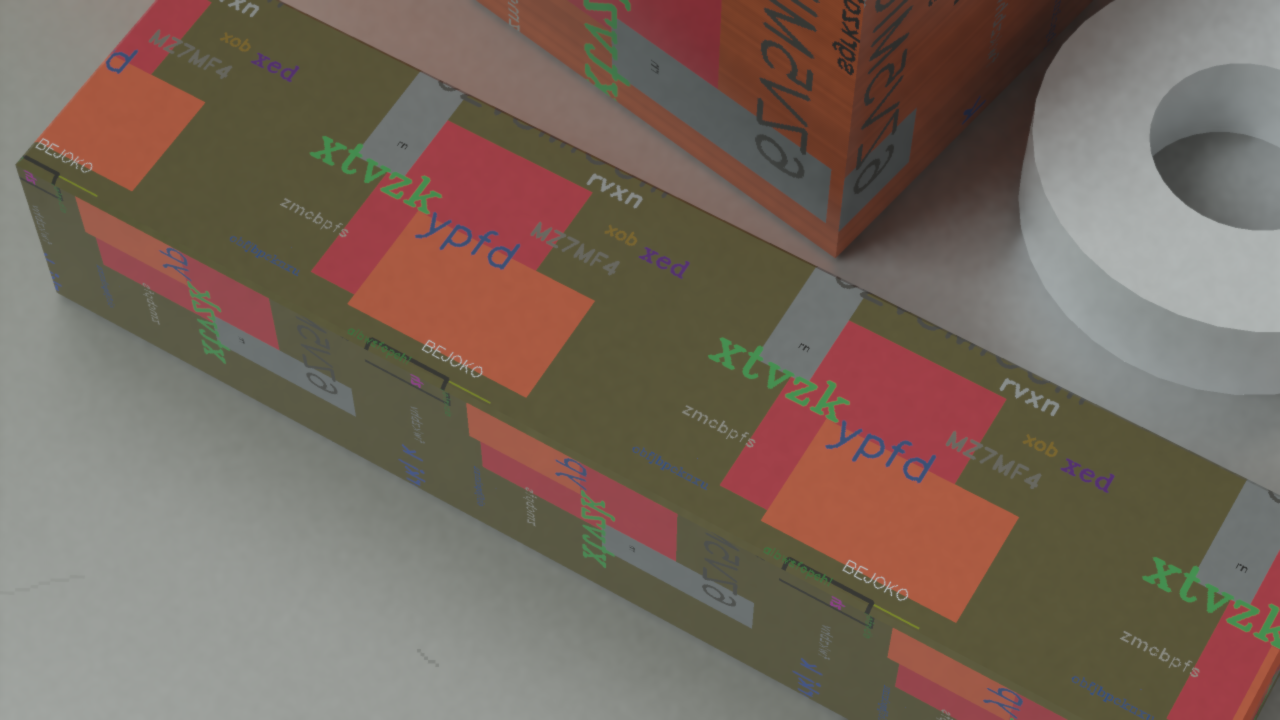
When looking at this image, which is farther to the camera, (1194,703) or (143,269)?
(143,269)

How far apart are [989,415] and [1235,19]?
0.321ft

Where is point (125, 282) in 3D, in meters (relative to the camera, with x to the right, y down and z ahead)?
(-0.079, -0.012, 0.442)

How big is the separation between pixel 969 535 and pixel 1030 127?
92 mm

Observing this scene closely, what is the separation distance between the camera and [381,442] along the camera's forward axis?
436 millimetres

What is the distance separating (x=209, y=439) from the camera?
0.448 metres

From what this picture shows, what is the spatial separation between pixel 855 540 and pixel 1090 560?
0.032 metres

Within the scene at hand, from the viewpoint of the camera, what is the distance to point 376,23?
1.603 feet

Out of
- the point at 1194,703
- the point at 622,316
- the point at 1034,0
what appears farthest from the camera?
the point at 1034,0

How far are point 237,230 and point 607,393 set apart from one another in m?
0.061

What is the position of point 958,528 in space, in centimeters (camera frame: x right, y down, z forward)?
(4.4, 2.3, 39.8)

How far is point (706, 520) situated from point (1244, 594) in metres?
0.074

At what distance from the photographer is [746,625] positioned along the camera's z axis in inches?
16.39

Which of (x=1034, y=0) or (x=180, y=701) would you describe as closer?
(x=180, y=701)

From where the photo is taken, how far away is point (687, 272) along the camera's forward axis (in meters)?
0.419

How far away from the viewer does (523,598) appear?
0.434 metres

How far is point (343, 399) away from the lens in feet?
1.415

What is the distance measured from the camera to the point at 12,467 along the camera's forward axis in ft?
1.460

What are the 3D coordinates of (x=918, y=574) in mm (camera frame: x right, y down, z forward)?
(38, 29, 394)

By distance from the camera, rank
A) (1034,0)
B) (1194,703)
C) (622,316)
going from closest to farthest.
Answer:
(1194,703)
(622,316)
(1034,0)

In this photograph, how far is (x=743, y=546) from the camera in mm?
397

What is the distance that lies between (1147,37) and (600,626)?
13.1cm
